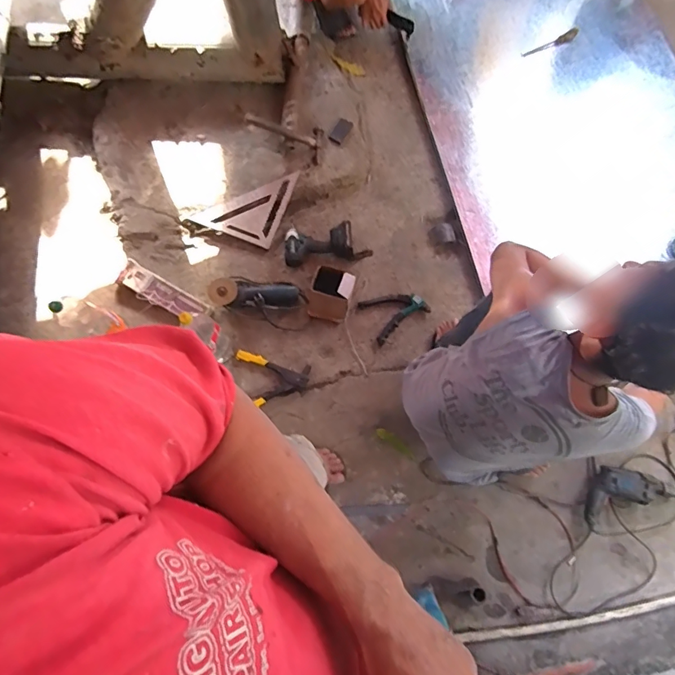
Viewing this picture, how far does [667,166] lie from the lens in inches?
78.33

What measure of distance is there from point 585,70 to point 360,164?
4.161 feet

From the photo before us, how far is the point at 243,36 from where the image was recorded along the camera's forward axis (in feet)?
5.248

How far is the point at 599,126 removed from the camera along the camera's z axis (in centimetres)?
207.1

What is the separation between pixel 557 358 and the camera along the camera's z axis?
83.5 cm

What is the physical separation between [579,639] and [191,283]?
1664mm

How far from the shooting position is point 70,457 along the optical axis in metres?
0.173

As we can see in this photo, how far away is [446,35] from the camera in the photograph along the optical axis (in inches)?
77.99

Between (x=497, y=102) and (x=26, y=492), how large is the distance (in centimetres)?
221.8

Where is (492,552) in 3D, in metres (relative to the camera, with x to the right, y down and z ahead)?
(0.482, 0.667, 1.395)

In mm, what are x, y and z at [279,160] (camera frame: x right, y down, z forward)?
(-217, -658, 1674)

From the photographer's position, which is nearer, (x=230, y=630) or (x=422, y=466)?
(x=230, y=630)

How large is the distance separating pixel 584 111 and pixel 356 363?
166.6 centimetres

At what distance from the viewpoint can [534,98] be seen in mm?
2033

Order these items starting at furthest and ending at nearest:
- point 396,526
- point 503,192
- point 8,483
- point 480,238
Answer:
point 503,192 → point 480,238 → point 396,526 → point 8,483

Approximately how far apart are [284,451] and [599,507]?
4.728 feet

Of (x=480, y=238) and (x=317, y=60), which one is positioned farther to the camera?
(x=317, y=60)

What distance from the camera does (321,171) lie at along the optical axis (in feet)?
5.505

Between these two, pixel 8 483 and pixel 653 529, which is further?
pixel 653 529

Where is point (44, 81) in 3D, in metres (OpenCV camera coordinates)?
(-1.205, -1.054, 1.849)

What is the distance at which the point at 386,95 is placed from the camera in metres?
1.853

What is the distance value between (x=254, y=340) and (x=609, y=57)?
214.3 cm

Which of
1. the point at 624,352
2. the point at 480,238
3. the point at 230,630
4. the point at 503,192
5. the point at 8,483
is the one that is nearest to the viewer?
the point at 8,483
